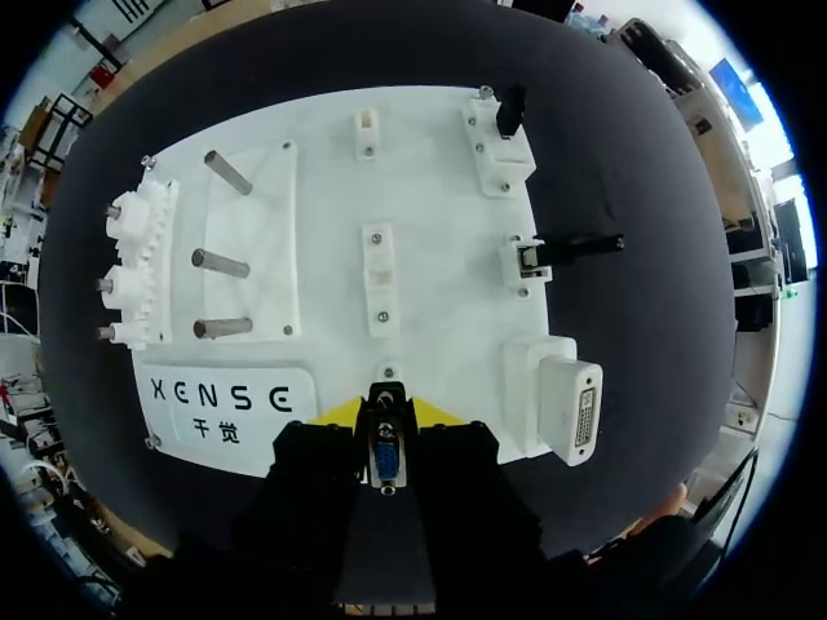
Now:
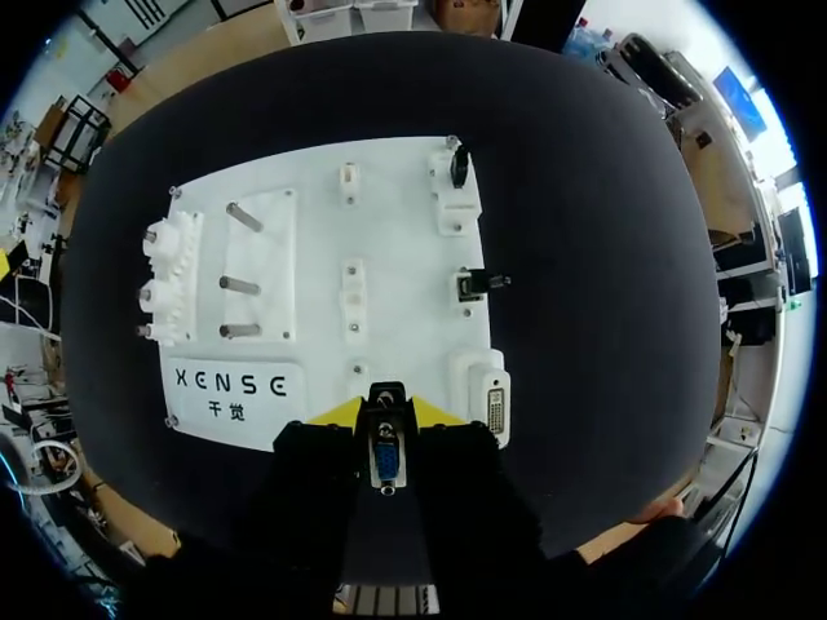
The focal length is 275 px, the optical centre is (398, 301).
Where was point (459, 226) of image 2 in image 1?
[507, 186]
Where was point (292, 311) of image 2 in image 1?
[295, 298]
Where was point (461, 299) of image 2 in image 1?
[523, 273]
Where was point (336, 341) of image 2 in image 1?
[358, 336]
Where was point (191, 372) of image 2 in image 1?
[169, 383]
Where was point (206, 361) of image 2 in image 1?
[186, 368]
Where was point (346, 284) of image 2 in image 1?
[370, 258]
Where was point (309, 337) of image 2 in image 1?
[319, 332]
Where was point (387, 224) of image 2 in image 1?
[418, 180]
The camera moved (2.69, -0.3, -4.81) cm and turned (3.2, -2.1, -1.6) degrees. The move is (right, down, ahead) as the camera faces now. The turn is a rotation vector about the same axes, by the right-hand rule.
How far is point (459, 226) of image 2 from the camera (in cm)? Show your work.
Same point in image 1: (507, 186)
Lens distortion: too large to triangulate
Depth by eye ≈ 19.2 cm
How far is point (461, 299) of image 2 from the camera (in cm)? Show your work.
Same point in image 1: (523, 273)
Lens distortion: too large to triangulate
Depth by eye ≈ 17.5 cm
